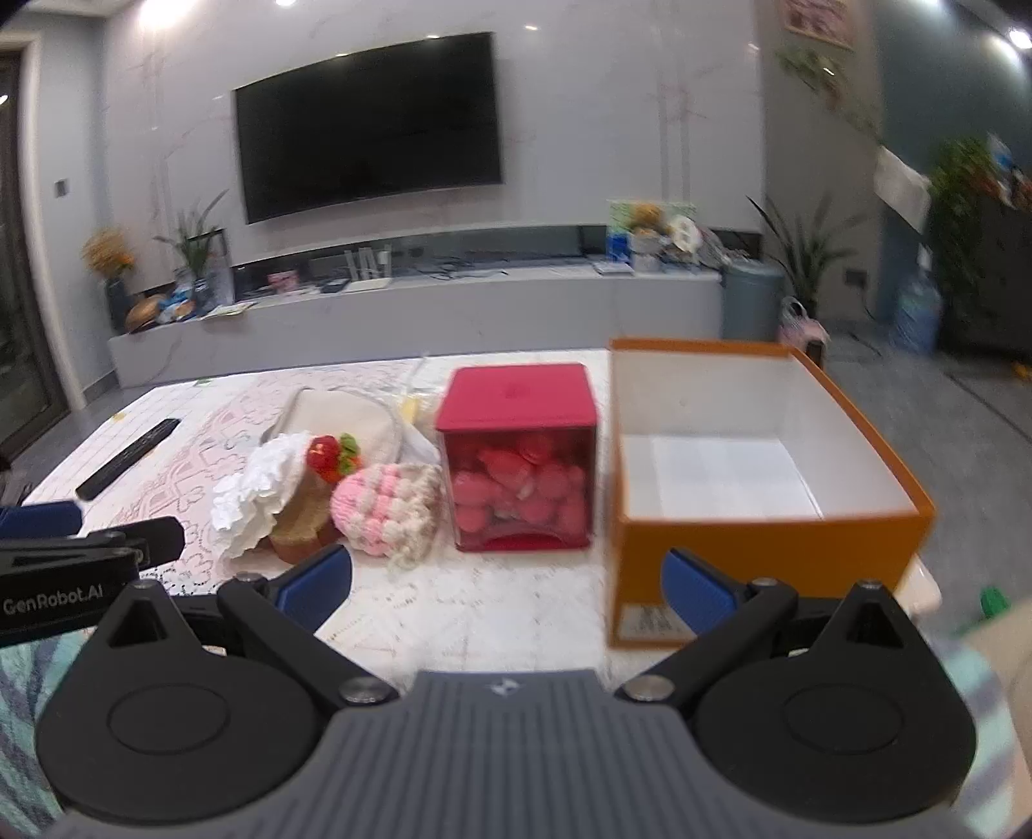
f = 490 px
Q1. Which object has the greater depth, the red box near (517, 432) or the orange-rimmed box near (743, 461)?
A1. The orange-rimmed box

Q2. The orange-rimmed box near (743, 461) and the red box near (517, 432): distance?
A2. 28.7 centimeters

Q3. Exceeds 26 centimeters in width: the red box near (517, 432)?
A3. No

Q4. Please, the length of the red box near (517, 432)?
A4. 16.4 centimeters

